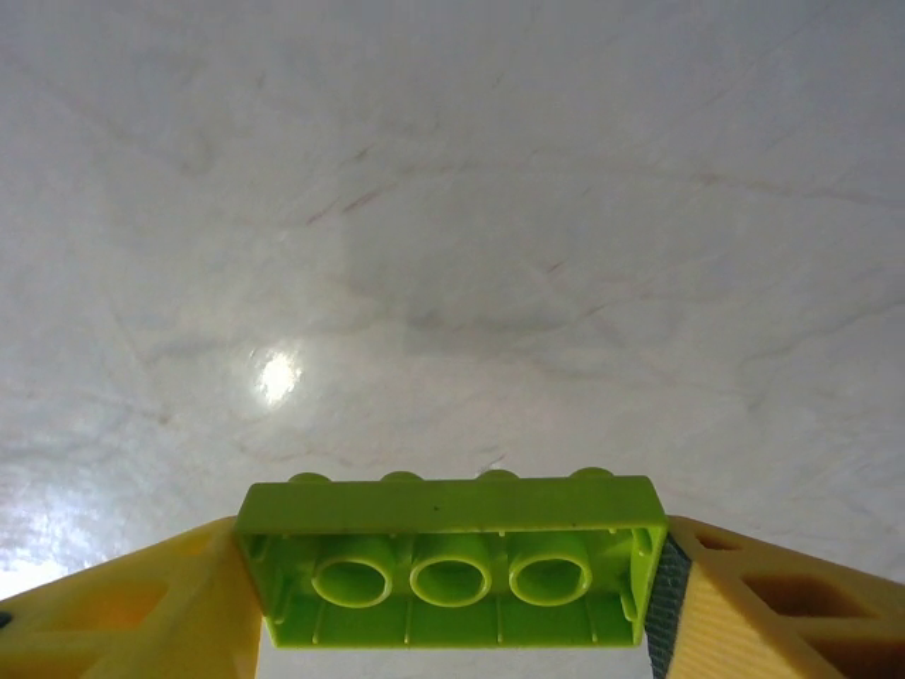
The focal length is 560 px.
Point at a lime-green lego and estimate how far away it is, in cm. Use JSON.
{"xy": [495, 559], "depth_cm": 8.9}
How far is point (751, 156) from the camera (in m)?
0.119
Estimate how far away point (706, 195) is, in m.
0.123
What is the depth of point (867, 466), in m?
0.152
